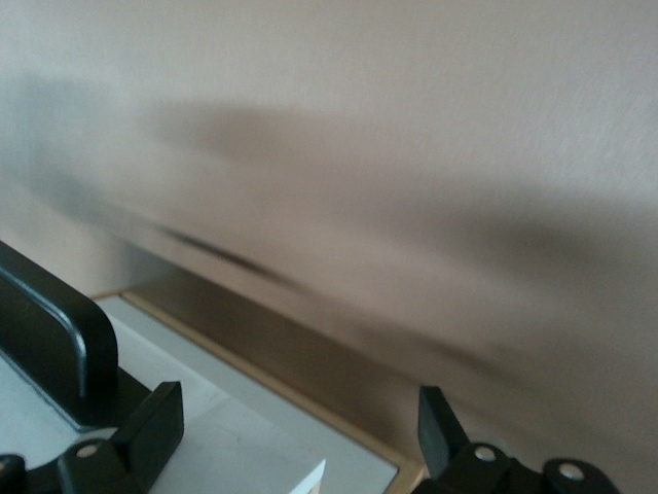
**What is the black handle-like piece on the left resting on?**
It appears to rest on the pale, flat surface with the tan edge.

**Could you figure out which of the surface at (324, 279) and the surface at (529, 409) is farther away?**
surface at (324, 279)

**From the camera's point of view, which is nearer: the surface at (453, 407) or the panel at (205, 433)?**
panel at (205, 433)

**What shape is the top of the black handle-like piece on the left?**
It is a bar that bends down in a rounded curve at its end.

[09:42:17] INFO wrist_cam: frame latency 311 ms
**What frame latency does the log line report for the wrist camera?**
311 ms

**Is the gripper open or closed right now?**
It's open.

